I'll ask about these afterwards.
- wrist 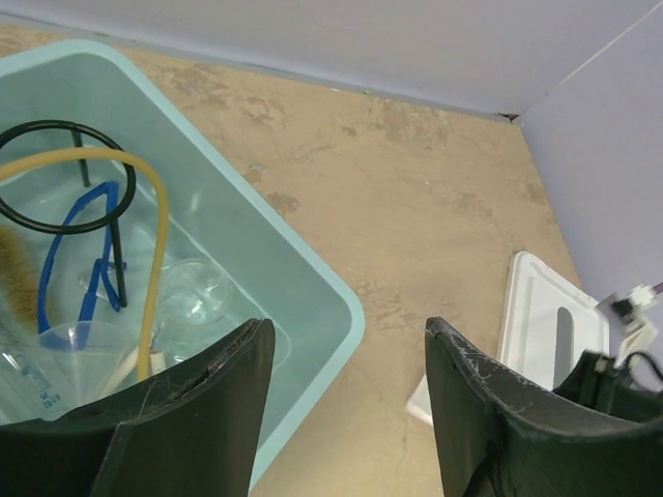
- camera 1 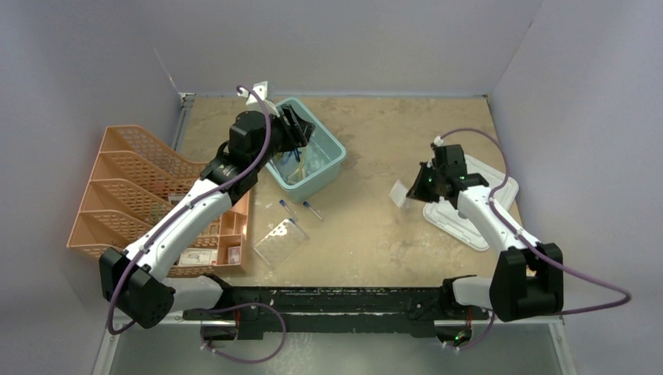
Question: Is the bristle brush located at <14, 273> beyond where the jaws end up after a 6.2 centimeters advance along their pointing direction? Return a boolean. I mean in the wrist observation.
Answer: true

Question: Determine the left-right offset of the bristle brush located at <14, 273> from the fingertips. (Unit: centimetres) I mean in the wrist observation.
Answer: 27.0 left

